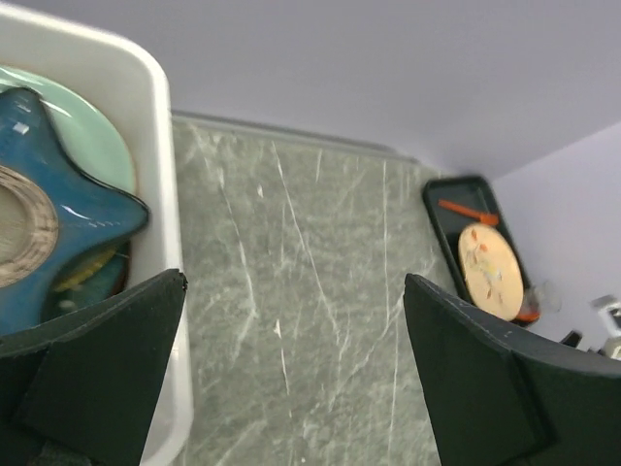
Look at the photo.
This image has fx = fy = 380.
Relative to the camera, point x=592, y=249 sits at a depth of 76.2 cm.
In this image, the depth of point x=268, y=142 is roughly 59.5 cm.
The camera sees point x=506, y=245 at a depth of 82.9 cm.
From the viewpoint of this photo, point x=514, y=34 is 49.0 cm away.
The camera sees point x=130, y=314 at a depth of 10.4 cm.
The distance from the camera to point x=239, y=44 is 43.6 cm.
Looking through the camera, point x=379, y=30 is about 45.1 cm away.
